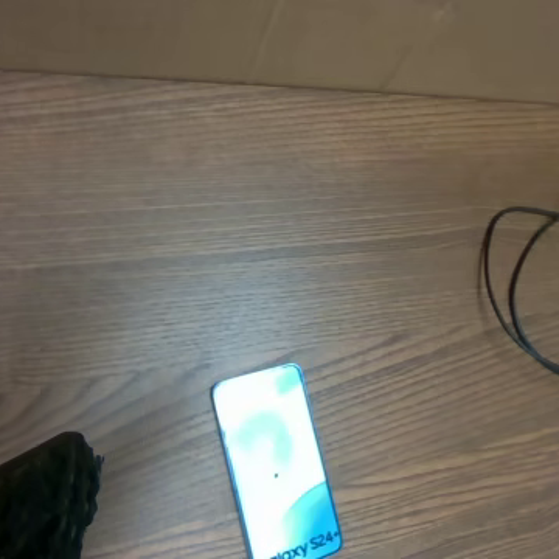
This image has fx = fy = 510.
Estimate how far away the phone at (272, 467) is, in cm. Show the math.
Real span ~ 7.4 cm
Endpoints: (232, 478), (321, 456)
Apparent span = sqrt((321 - 232)**2 + (478 - 456)**2) = 92 px
Distance = focal length * real span / apparent span = 510 * 7.4 / 92 = 41.0 cm
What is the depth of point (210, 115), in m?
0.461
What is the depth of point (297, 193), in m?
0.477
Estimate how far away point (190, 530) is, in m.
0.383
